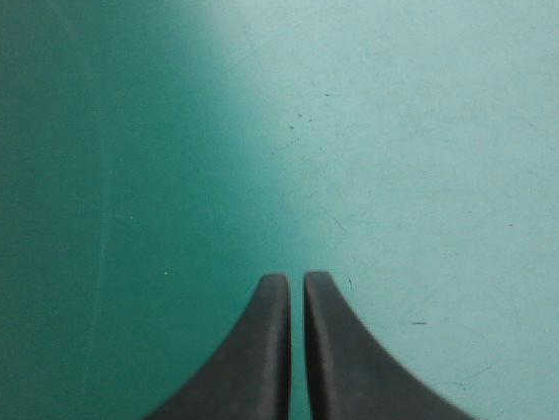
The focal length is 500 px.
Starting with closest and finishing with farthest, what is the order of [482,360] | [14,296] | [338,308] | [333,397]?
[333,397] < [338,308] < [482,360] < [14,296]

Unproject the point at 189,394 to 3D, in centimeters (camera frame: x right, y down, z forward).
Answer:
(-1.3, 2.6, 7.3)

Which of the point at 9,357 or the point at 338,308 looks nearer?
the point at 338,308

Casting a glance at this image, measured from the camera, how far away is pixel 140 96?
46.1 cm

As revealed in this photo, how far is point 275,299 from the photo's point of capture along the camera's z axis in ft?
0.334

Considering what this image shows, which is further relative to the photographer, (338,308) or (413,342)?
(413,342)

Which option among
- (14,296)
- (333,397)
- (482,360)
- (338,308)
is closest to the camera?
(333,397)

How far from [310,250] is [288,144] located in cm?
9.4

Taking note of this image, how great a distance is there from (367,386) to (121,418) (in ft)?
1.035

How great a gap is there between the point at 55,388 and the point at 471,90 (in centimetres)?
37.8

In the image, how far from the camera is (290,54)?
17.53 inches

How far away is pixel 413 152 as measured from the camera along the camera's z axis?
379mm

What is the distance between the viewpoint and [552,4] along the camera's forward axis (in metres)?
0.409

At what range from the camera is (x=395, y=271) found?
0.344m

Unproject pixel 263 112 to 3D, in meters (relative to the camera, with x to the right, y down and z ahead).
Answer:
(-0.014, -0.083, 0.424)

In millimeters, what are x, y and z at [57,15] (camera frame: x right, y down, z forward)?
(-238, -208, 533)

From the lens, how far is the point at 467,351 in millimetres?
315

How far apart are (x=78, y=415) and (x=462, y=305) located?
26.5 cm

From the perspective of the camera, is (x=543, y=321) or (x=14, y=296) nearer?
(x=543, y=321)

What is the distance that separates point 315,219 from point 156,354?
146mm

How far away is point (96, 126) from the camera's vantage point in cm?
45.7

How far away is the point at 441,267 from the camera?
1.112 feet

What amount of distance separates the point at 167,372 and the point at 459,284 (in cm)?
20.4
